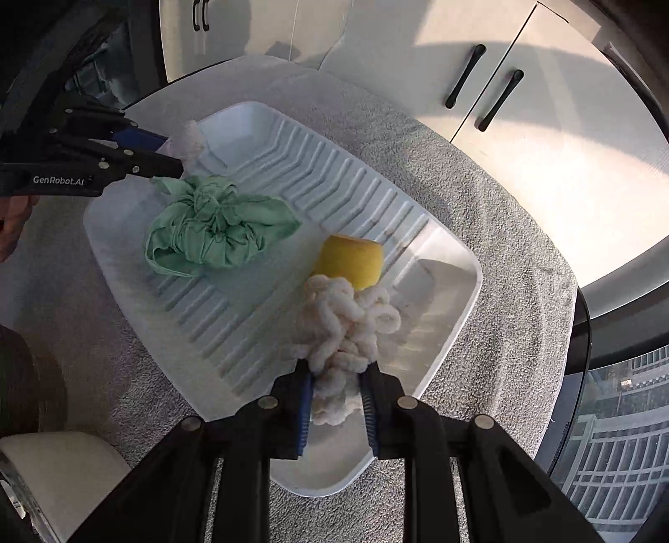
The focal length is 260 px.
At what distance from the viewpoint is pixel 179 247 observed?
0.133 meters

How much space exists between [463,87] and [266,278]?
15.45 inches

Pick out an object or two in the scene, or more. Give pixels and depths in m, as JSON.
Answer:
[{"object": "green cloth", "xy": [213, 226], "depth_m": 0.137}, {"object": "yellow sponge", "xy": [351, 261], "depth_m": 0.143}]

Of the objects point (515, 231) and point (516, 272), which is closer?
point (516, 272)

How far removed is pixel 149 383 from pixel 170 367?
4.3 cm

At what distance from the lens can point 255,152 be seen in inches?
8.19

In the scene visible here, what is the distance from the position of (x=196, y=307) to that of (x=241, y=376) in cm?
5.4

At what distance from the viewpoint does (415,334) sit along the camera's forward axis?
16.5 centimetres

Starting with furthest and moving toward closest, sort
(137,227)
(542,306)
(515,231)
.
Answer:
(515,231) > (542,306) > (137,227)

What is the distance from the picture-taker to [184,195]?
0.139 m

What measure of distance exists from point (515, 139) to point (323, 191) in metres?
0.326

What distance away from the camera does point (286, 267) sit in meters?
0.173

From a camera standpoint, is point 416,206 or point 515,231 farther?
point 515,231

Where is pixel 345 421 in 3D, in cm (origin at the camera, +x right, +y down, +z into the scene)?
(0.6, 7.7, 13.7)

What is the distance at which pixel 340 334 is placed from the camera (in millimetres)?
99

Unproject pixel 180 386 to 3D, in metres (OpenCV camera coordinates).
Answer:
(-0.081, 0.051, 0.109)

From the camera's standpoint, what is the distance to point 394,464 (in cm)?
13.9

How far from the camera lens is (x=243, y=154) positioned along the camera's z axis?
0.673ft
